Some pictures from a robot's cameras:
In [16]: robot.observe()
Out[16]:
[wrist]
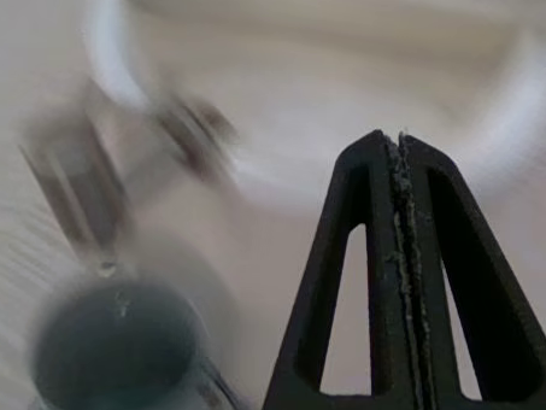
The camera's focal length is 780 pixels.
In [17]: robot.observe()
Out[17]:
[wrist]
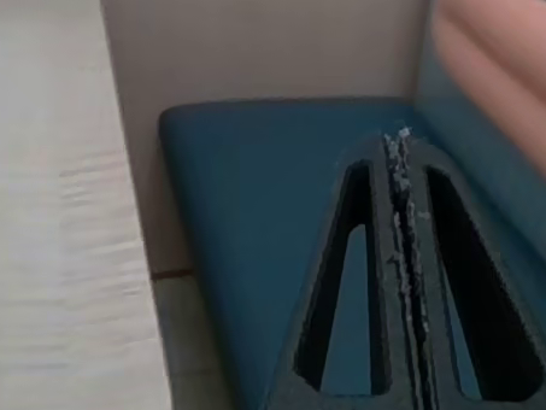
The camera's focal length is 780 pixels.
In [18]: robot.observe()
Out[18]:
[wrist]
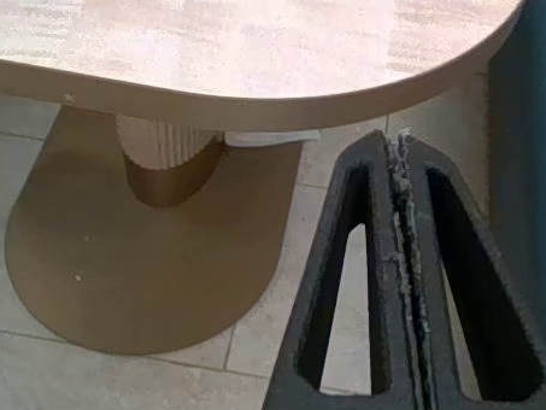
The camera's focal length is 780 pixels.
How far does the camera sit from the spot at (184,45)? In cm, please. roughly 32.4 cm
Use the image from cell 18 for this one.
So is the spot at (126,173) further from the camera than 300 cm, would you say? no
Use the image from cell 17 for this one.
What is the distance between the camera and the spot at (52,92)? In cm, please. roughly 90.9 cm
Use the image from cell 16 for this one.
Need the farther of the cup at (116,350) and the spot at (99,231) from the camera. the cup at (116,350)
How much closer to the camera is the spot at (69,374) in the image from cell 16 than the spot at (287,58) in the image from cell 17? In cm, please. 116.8 cm
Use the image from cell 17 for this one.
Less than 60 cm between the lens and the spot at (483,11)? no
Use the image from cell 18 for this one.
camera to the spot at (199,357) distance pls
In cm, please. roughly 102.8 cm
